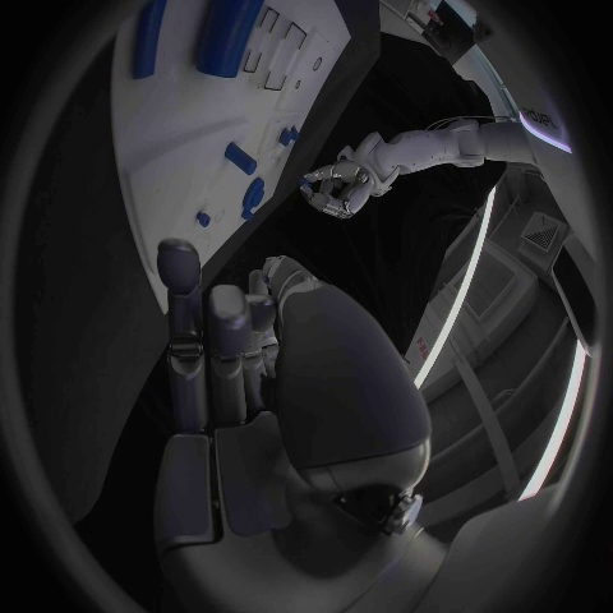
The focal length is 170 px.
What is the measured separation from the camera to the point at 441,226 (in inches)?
34.98

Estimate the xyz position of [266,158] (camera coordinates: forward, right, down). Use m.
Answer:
(0.281, -0.068, -0.228)

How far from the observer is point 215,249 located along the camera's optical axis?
0.308 meters

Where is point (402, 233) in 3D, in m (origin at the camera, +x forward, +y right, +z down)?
(0.863, 0.590, -0.344)

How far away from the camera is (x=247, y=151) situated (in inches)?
8.22

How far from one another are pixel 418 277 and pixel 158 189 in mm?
1260

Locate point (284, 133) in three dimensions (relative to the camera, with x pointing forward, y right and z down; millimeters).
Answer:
(246, -31, -248)

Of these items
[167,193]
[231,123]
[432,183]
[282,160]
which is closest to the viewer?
[167,193]

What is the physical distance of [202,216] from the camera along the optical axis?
0.567ft

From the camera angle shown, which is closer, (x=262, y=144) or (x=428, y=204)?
(x=262, y=144)

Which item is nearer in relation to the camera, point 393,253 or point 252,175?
point 252,175

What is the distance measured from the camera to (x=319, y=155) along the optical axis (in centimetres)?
67.3

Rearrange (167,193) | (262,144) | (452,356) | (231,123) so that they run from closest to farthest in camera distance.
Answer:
1. (167,193)
2. (231,123)
3. (262,144)
4. (452,356)

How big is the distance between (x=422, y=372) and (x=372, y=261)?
1.510 m

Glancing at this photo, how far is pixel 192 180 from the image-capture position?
13.2cm

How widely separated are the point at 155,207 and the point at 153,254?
4.4cm

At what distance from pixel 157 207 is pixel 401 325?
128.6 cm

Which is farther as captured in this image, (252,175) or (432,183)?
(432,183)

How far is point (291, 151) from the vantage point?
15.07 inches

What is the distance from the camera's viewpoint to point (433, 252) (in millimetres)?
943

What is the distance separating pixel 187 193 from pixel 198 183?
0.016 m

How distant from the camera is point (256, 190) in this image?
0.302 meters

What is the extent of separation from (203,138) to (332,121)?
66.1cm
